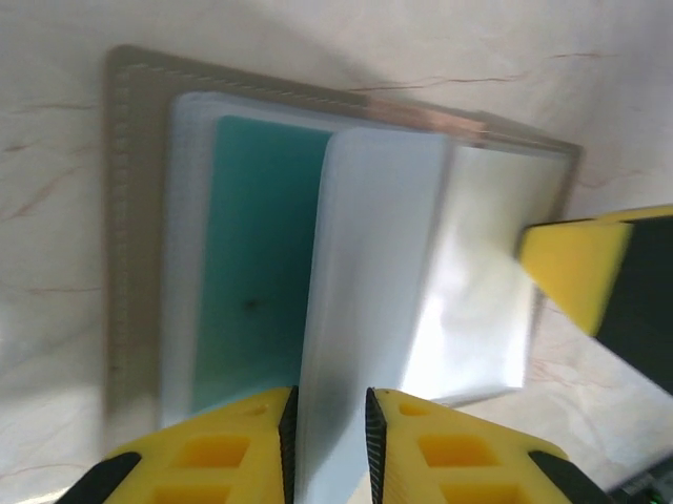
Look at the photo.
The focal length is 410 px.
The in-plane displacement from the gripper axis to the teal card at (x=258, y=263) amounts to 1.9 cm to the left and 2.4 cm up.
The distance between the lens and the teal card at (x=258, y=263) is 10.6 cm.
